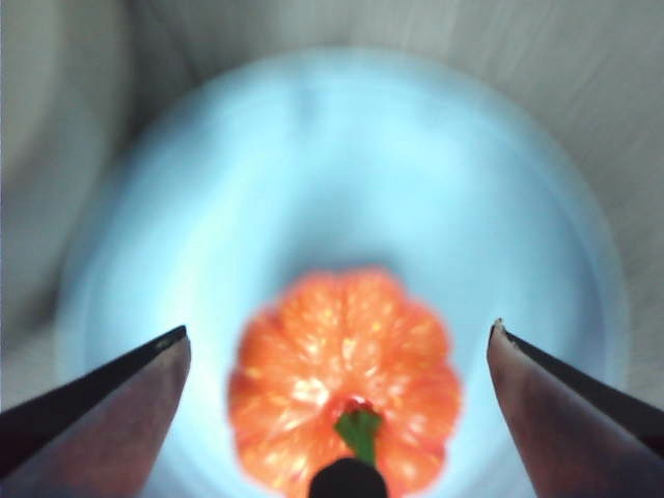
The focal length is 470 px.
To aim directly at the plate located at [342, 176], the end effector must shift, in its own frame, up.
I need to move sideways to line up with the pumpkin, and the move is 0.2 cm to the right.
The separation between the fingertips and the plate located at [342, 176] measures 8.3 cm.
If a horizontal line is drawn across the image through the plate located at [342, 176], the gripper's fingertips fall below it.
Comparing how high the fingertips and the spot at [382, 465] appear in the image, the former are higher.
